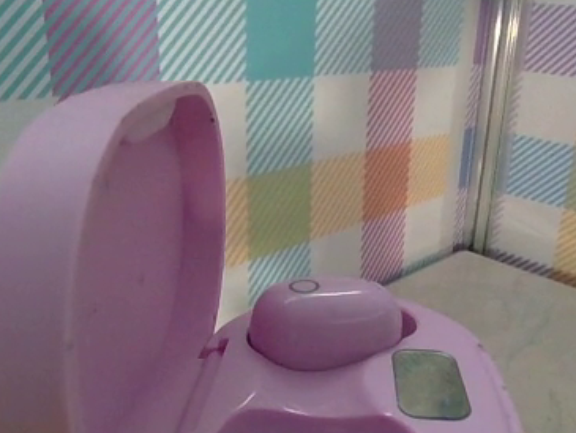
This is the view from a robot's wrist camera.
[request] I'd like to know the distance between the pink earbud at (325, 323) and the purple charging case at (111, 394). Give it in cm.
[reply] 2.7 centimetres.
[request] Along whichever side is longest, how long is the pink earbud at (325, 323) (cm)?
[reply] 2.1 centimetres.
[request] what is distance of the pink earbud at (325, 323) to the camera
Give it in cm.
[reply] 8.0 centimetres.
